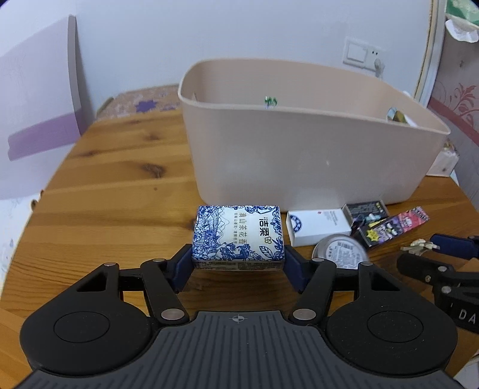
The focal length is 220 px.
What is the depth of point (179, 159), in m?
0.297
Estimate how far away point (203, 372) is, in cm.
3.9
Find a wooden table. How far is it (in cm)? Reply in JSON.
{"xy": [114, 203], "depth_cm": 23.6}
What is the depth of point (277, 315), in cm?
6.1
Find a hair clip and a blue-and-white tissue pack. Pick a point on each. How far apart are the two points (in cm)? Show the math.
Hair clip: pixel (419, 245), depth: about 14.6 cm
Blue-and-white tissue pack: pixel (238, 235), depth: about 14.5 cm
Difference in the image plane: about 16.0 cm
Depth difference = 14.6 - 14.5 = 0.1 cm
Total distance = sqrt(difference in the image plane^2 + depth difference^2) = sqrt(16.0^2 + 0.1^2) = 16.0 cm
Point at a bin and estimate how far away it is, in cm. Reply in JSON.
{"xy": [299, 167], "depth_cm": 17.1}
